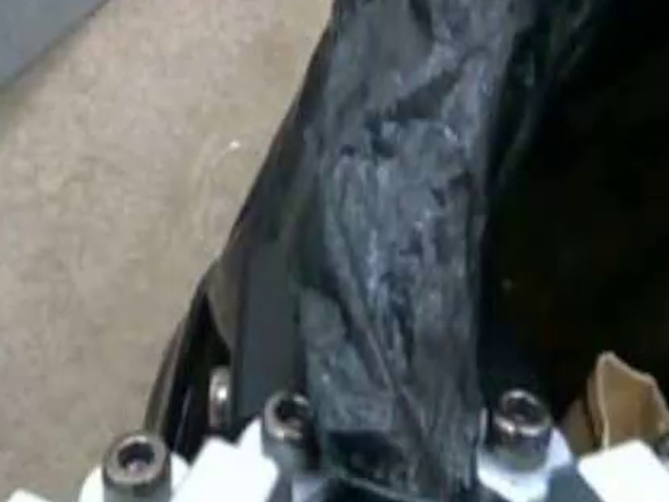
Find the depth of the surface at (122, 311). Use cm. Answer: Estimated at 47.9 centimetres.
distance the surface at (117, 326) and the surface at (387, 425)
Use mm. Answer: My estimate is 406 millimetres.
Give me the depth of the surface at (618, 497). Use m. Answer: Approximately 0.084 metres.
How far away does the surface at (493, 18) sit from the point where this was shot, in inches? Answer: 4.5 inches, roughly.
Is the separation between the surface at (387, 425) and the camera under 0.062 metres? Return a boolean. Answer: false
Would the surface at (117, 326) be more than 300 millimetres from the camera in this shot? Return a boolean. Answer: true
